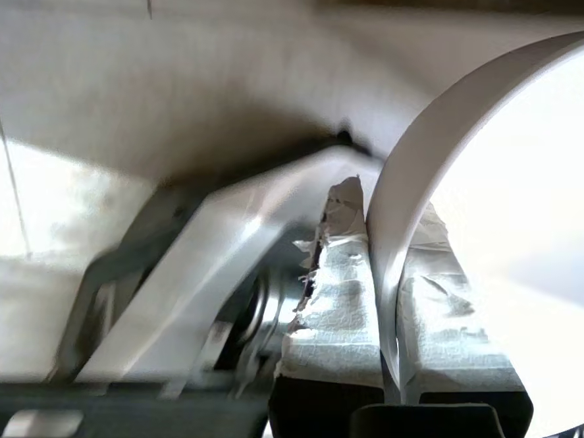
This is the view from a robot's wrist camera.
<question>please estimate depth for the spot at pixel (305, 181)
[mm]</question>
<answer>Roughly 457 mm</answer>
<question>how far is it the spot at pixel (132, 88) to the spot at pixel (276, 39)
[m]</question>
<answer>Roughly 0.209 m</answer>
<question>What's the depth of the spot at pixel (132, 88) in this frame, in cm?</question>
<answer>Roughly 59.4 cm</answer>
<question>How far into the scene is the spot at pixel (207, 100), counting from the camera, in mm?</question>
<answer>Roughly 631 mm</answer>
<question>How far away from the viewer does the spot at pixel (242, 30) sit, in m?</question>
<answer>Roughly 0.607 m</answer>
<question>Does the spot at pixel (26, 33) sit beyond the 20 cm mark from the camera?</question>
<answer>Yes</answer>
